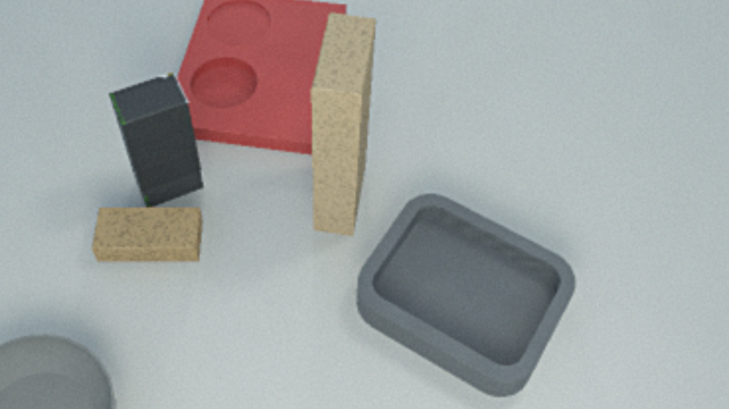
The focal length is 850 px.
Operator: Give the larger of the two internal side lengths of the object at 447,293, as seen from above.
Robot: Around 9.8cm.
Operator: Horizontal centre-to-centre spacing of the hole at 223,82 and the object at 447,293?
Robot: Around 23.0cm.
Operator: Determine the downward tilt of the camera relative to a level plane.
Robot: Around 57°.
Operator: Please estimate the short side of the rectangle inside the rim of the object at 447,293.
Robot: Around 7.5cm.
